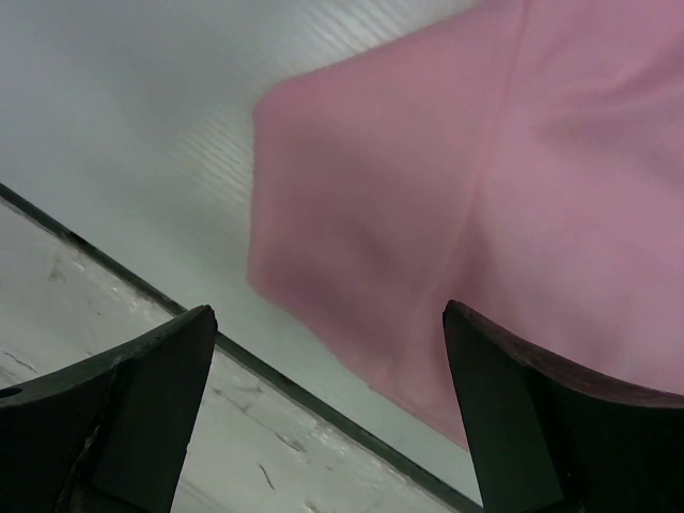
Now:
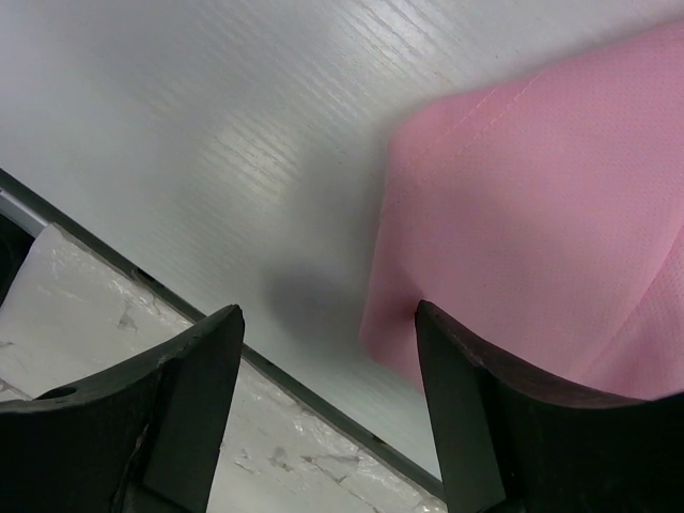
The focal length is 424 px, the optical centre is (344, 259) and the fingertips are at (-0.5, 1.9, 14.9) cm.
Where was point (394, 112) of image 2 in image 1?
[257, 88]
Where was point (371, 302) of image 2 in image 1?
[254, 244]
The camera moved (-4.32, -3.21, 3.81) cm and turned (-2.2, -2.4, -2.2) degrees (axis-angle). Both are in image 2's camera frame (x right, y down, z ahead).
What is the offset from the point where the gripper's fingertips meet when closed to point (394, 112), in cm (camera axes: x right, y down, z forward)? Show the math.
In image 1: (257, 88)
Lens distortion: small
Without the rotation = (257, 88) rotated by (2.2, 2.4, 2.2) degrees = (281, 67)
Shift in x = 281 - 394 = -113 px
Pixels from centre = 281 - 344 = -63 px
Depth = (focal length * move right - pixels from centre * move ahead) / shift = (424 * (-4.32) - (-63) * 3.81) / (-113) = (-1831.68 - (-240.03)) / (-113) = -1591.65 / (-113) = 14.1 cm
Right of the camera = (x - centre x) * depth / focal length = (394 - 344) * 14.1 / 424 = 1.7 cm
Down from the camera = (y - centre y) * depth / focal length = (112 - 259) * 14.1 / 424 = -4.9 cm
From the fingertips = (right, down, depth) - fingertips = (1.7, -4.9, 14.1) - (-0.5, 1.9, 14.9) = (2.2, -6.8, -0.8) cm
Between the fingers? no
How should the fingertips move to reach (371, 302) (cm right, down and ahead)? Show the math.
In image 1: (254, 244)
Lens distortion: small
Without the rotation = (254, 244) rotated by (2.2, 2.4, 2.2) degrees = (273, 225)
Shift in x = 273 - 371 = -98 px
Pixels from centre = 273 - 344 = -71 px
Depth = (focal length * move right - pixels from centre * move ahead) / shift = (424 * (-4.32) - (-71) * 3.81) / (-98) = (-1831.68 - (-270.51)) / (-98) = -1561.17 / (-98) = 15.9 cm
Right of the camera = (x - centre x) * depth / focal length = (371 - 344) * 15.9 / 424 = 1.0 cm
Down from the camera = (y - centre y) * depth / focal length = (302 - 259) * 15.9 / 424 = 1.6 cm
From the fingertips = (right, down, depth) - fingertips = (1.0, 1.6, 15.9) - (-0.5, 1.9, 14.9) = (1.5, -0.3, 1.0) cm
Between the fingers? maybe
